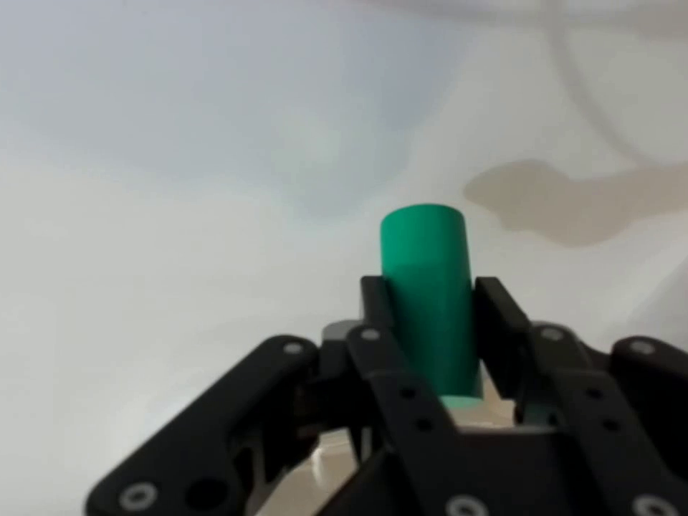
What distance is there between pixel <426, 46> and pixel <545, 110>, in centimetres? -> ~6.8 centimetres
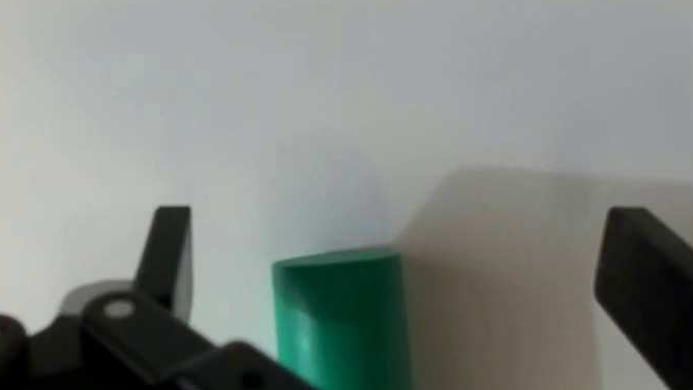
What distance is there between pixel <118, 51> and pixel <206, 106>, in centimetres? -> ~2.6 centimetres
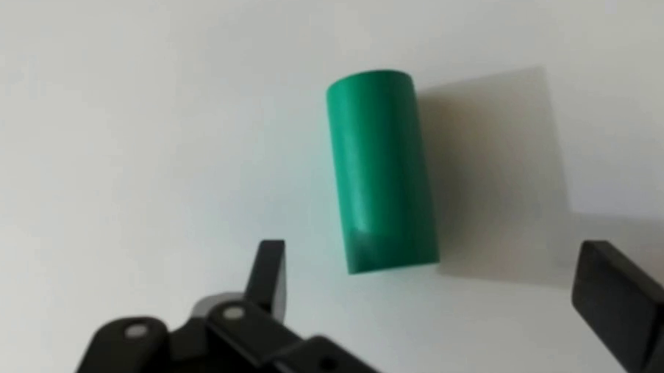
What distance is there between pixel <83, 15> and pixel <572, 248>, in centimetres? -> ~20.1 centimetres
